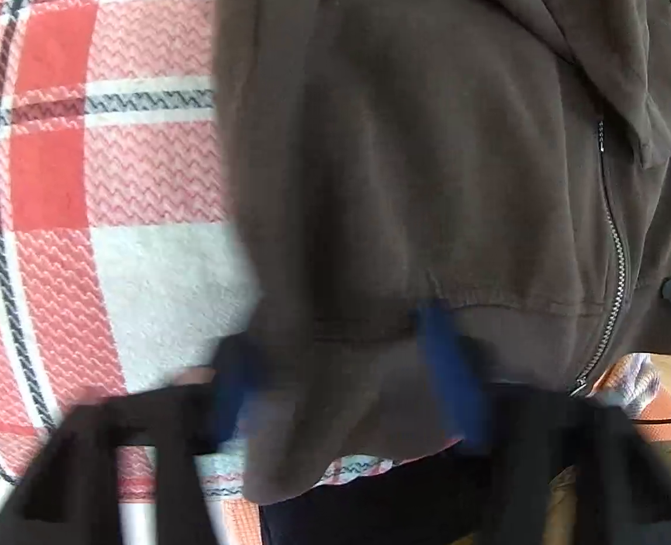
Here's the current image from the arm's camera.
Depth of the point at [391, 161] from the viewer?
9.7cm.

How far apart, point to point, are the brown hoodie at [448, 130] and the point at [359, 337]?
Roughly 6.8cm.

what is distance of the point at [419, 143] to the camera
Maybe 9.7cm.

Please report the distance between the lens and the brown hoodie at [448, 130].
Depth: 9.8cm.

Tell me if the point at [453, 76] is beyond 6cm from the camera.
Yes

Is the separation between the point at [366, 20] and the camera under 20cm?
Yes

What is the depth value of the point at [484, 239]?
It's roughly 11.6cm from the lens.

